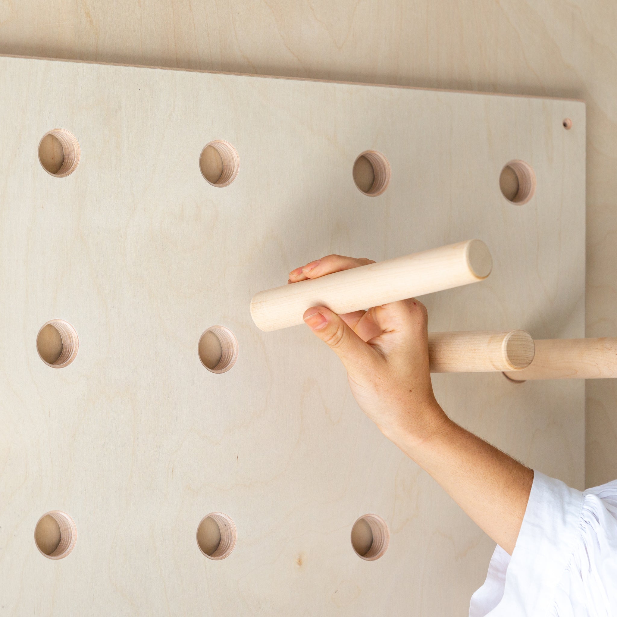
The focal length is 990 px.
**Depth reading at the second dowel rod located at <480, 351>?**
91.2 centimetres

**Does the point at <339, 68> sit beyond the 300 centimetres mark from the camera?**
No

**Determine the distance from the second dowel rod located at <480, 351> to the point at <115, 296>.**
37.4 centimetres

**Tell me the distance from the viewpoint to the point at <500, 475>.**
96.8 centimetres

**The point at <115, 296> — depth?**
101.6 centimetres

**Give me the range from the camera to the point at <61, 370>.**
100.3 centimetres

**What is the Euclidean distance between the point at <61, 370> and the point at <339, 68>?**
45.6 centimetres

